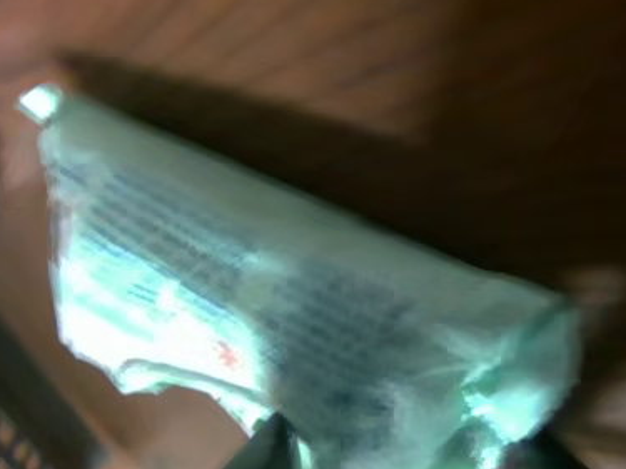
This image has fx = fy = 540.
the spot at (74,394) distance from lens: 493 millimetres
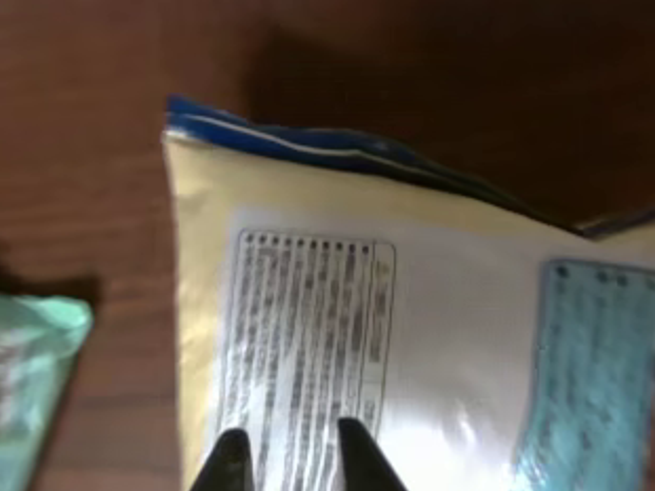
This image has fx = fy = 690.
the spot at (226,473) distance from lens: 77 millimetres
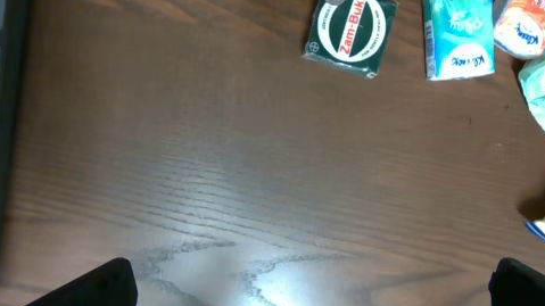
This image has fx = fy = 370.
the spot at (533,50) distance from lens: 294 millimetres
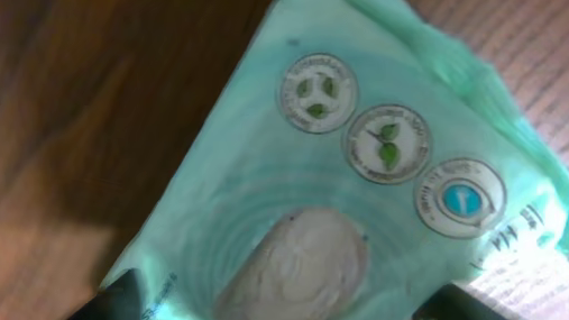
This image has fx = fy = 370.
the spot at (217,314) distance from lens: 84 millimetres
